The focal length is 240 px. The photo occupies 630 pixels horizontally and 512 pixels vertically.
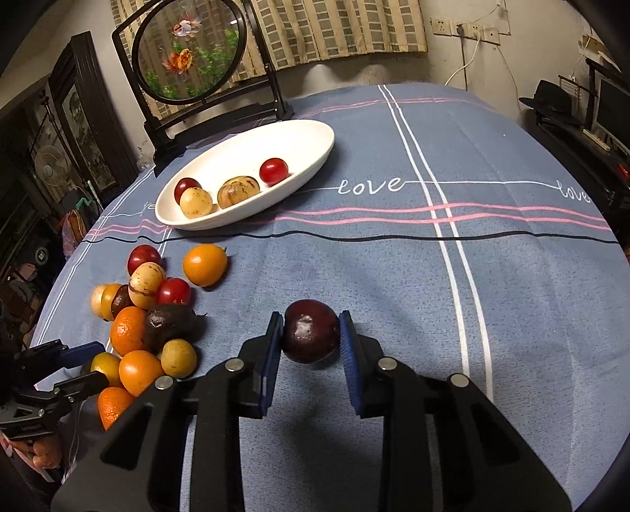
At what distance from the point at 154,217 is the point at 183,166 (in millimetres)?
188

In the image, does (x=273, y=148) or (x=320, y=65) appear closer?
(x=273, y=148)

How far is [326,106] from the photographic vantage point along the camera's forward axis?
0.444 m

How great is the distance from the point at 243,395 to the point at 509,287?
6.33 inches

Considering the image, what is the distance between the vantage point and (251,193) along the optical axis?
0.228 m

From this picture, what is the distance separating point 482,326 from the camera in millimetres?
112

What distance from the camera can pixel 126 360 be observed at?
0.122 metres

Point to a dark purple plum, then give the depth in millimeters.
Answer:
(311, 331), 110 millimeters

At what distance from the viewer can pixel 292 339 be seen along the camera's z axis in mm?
112

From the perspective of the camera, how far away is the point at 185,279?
21.2cm

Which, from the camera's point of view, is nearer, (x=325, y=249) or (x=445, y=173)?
(x=325, y=249)

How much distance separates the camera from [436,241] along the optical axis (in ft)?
0.525

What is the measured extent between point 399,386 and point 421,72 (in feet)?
3.845

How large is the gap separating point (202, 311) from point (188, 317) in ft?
0.099

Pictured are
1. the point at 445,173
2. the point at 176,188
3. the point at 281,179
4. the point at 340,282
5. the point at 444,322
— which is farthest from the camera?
the point at 176,188

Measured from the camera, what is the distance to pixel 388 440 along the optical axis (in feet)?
0.158

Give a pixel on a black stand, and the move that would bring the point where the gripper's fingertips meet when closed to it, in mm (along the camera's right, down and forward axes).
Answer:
[197, 79], offset (-257, -434, 258)

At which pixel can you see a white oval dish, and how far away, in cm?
(315, 138), 30.0 cm

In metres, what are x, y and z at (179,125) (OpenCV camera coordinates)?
(-0.781, -0.780, 1.119)

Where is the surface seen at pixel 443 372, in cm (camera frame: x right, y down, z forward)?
(7.1, 6.2, 10.5)
